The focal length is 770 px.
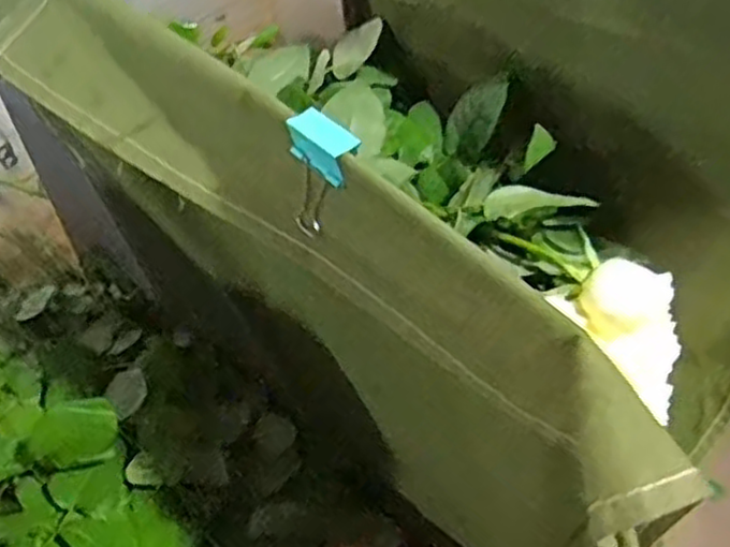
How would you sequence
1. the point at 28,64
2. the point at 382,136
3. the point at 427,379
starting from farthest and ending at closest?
the point at 382,136 > the point at 28,64 > the point at 427,379

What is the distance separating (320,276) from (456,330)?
0.268 ft

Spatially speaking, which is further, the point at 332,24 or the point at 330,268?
the point at 332,24

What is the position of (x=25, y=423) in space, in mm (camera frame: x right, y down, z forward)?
(-268, 118, 577)

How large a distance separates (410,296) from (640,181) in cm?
34.3

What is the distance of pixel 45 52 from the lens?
420 mm

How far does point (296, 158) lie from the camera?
352 millimetres

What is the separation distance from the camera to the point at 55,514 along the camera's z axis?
1.627 ft

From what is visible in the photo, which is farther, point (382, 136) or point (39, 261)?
point (39, 261)

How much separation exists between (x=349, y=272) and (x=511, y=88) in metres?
0.33

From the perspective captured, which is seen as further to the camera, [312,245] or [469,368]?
[312,245]

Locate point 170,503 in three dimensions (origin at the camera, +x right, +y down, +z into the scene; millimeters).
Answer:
(-140, 166, 538)

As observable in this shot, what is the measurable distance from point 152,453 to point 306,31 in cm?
45.1

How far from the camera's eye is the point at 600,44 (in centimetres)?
55.7

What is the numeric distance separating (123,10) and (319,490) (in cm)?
36.0

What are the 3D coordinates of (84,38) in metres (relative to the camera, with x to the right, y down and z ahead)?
(-0.156, -0.131, 0.416)

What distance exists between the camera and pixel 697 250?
0.62m

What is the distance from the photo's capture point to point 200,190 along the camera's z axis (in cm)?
39.1

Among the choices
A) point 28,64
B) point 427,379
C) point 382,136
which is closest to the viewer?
point 427,379

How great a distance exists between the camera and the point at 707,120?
0.54 m

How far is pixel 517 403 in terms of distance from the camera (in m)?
0.32

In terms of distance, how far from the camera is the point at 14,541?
18.45 inches

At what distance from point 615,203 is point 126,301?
430 millimetres
